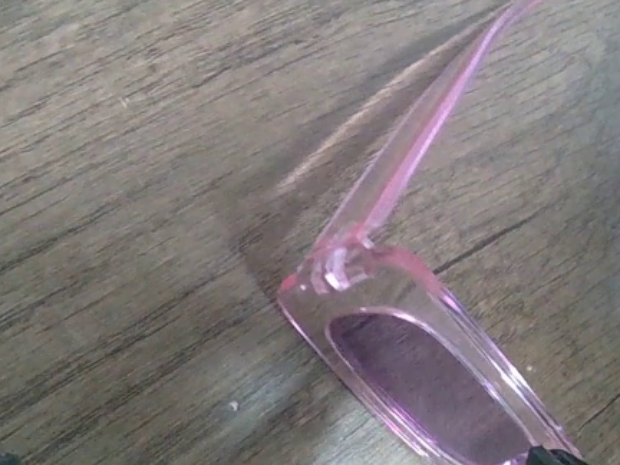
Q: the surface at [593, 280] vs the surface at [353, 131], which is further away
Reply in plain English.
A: Between the surface at [593, 280] and the surface at [353, 131], the object deeper in the scene is the surface at [593, 280].
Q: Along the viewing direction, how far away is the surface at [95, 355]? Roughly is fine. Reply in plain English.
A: The distance between the camera and the surface at [95, 355] comes out to 107 mm.
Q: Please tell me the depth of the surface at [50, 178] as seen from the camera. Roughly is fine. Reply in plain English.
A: The distance between the lens and the surface at [50, 178] is 107 mm.
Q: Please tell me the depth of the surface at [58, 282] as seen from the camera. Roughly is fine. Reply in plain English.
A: The range from the camera to the surface at [58, 282] is 106 mm.
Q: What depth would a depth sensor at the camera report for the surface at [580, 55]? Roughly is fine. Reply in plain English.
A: The surface at [580, 55] sits 164 mm from the camera.
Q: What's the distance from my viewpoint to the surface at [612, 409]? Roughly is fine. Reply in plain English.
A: Measured from the camera, the surface at [612, 409] is 158 mm away.
